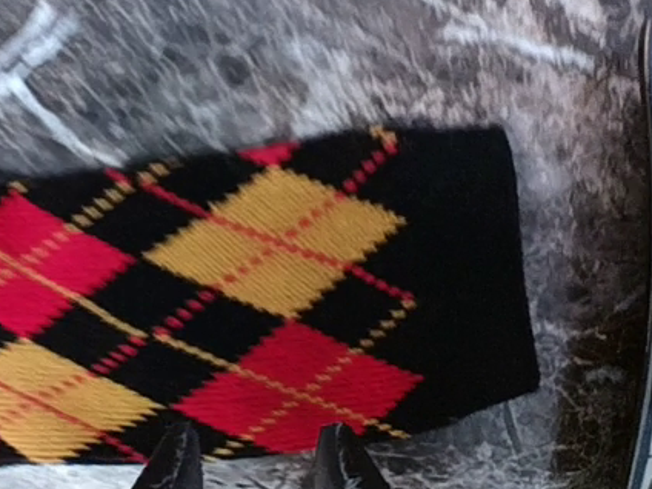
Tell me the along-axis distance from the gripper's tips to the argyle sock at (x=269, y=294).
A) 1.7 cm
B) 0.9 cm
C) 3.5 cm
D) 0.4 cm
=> C) 3.5 cm
